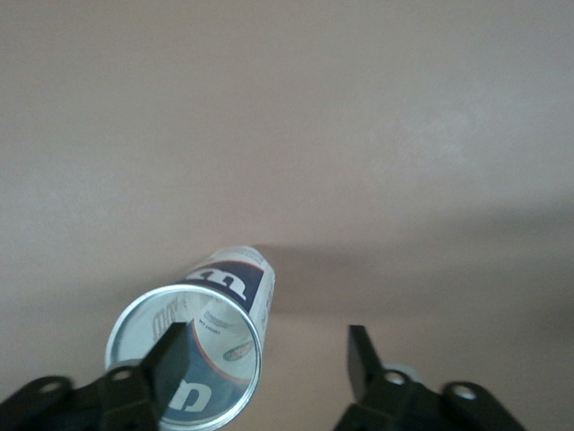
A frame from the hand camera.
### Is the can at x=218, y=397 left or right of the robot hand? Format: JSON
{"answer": "left"}

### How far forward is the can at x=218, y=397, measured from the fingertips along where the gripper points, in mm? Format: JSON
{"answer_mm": 9}

